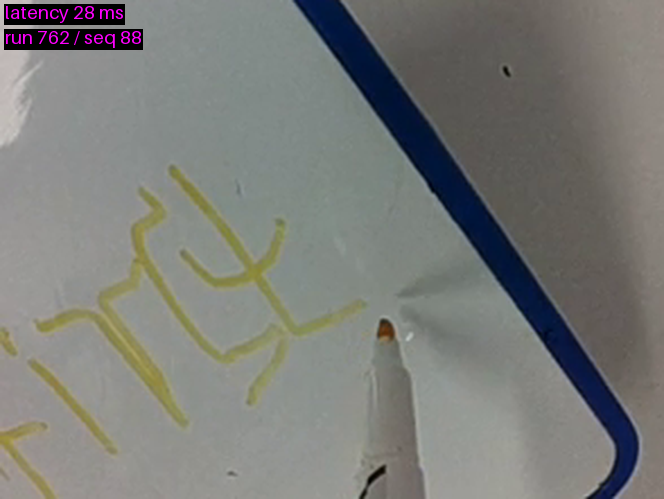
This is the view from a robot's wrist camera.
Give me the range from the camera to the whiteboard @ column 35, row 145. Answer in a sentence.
The distance between the camera and the whiteboard @ column 35, row 145 comes out to 12.8 cm.
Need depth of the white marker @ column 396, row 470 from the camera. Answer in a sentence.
The white marker @ column 396, row 470 sits 10.8 cm from the camera.
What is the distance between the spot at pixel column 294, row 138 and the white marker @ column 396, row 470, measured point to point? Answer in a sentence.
Between the spot at pixel column 294, row 138 and the white marker @ column 396, row 470, the distance is 5.7 cm.
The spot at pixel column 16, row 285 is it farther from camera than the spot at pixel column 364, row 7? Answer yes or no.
No.
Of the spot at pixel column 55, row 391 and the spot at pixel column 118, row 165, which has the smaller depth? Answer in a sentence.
Between the spot at pixel column 118, row 165 and the spot at pixel column 55, row 391, the nearer to the camera turns out to be the spot at pixel column 118, row 165.
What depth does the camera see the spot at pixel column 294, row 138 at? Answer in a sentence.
The spot at pixel column 294, row 138 appears at a camera distance of 13.1 cm.
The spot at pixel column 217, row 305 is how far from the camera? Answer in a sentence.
Looking through the camera, the spot at pixel column 217, row 305 is about 14.5 cm away.
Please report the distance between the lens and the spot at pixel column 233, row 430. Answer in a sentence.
The image puts the spot at pixel column 233, row 430 at a depth of 15.9 cm.
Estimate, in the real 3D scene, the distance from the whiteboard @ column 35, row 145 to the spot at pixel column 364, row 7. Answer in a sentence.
Going straight from the whiteboard @ column 35, row 145 to the spot at pixel column 364, row 7 covers 22.4 cm.
